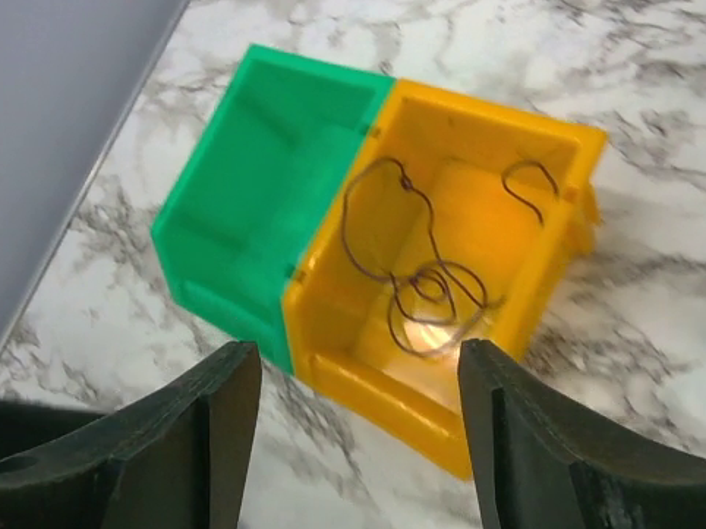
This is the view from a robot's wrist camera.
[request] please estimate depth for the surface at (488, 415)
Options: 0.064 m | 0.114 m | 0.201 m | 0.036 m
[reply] 0.114 m
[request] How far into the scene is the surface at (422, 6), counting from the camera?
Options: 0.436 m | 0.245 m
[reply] 0.436 m
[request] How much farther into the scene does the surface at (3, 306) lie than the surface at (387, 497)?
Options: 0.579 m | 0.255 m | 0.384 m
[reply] 0.255 m
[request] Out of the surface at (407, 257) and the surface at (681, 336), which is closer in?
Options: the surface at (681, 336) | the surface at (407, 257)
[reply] the surface at (681, 336)
